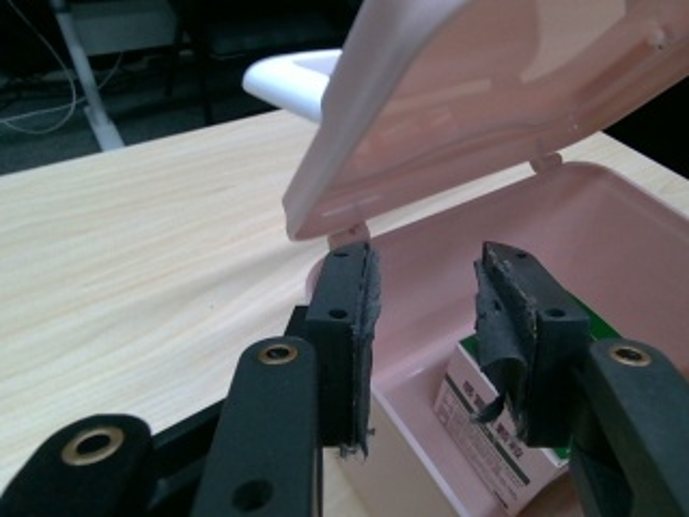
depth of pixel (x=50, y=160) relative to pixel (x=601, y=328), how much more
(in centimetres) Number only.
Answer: 127.0
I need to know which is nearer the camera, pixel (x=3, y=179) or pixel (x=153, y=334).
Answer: pixel (x=153, y=334)
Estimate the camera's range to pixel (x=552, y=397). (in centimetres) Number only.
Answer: 7.4
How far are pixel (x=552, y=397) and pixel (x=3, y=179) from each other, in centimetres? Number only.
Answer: 52.3
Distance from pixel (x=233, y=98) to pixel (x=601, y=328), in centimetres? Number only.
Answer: 183.8
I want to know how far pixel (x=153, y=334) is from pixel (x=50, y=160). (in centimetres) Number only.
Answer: 145.6
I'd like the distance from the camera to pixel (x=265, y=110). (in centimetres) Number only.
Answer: 181.1
